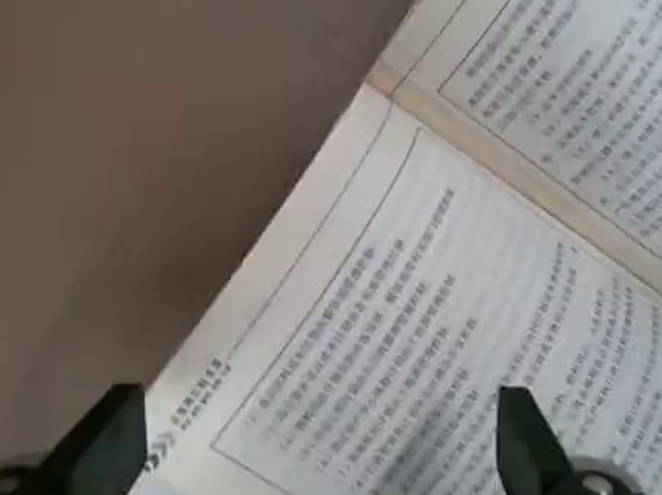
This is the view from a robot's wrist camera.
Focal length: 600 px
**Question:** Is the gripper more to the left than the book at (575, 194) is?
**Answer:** Yes

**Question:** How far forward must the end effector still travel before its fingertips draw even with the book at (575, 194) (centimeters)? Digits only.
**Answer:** 6.6

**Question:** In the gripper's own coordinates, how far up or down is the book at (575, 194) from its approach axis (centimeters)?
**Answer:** up by 4.6

